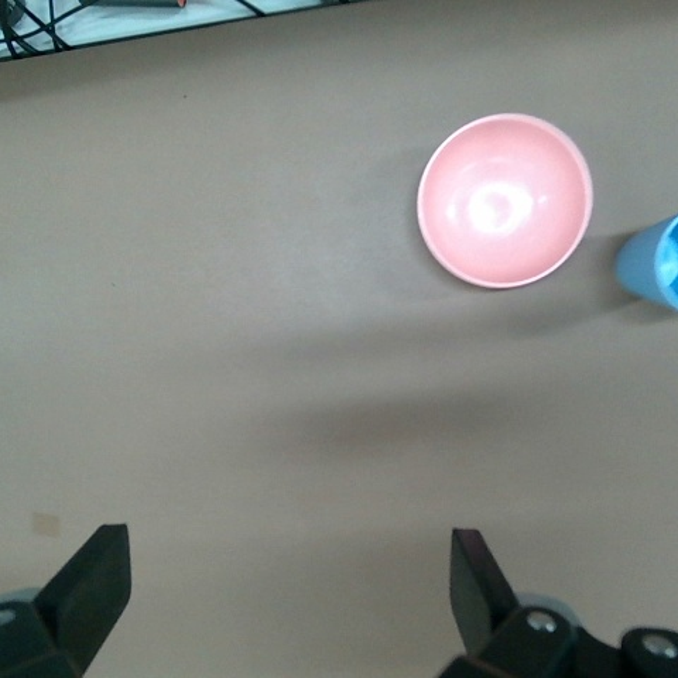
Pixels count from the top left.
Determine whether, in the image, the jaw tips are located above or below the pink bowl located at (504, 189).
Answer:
below
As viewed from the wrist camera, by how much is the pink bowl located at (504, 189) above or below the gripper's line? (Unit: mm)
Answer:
155 mm up
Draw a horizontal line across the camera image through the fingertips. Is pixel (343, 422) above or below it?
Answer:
above
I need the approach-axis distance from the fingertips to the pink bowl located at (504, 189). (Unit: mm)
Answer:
approximately 333 mm
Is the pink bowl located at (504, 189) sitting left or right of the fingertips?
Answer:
right
